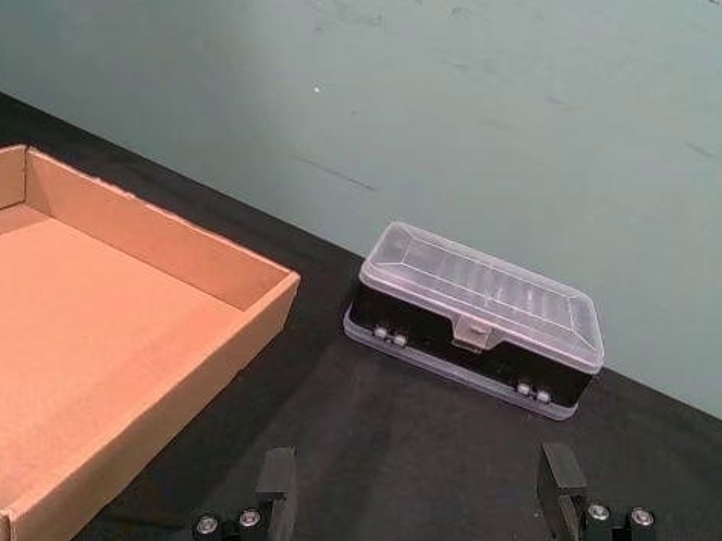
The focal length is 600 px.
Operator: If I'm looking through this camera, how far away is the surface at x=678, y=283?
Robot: 65.6cm
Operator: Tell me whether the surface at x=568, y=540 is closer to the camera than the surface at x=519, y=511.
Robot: yes
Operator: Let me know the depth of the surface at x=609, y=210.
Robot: 65.3cm
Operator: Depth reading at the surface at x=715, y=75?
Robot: 57.1cm
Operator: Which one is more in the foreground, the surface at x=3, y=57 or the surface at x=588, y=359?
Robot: the surface at x=588, y=359
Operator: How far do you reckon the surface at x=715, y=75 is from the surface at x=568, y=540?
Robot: 58.2cm
